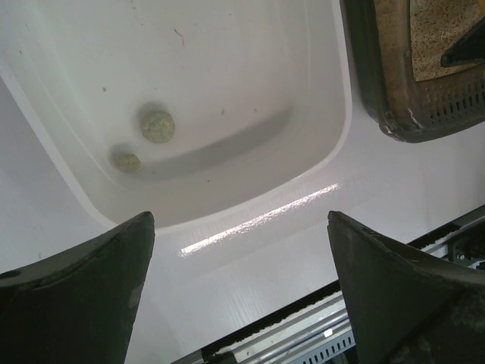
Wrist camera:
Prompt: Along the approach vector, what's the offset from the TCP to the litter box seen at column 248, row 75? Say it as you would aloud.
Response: Two hundred twenty-six millimetres.

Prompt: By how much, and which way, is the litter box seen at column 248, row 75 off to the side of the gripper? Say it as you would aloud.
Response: Seven millimetres right.

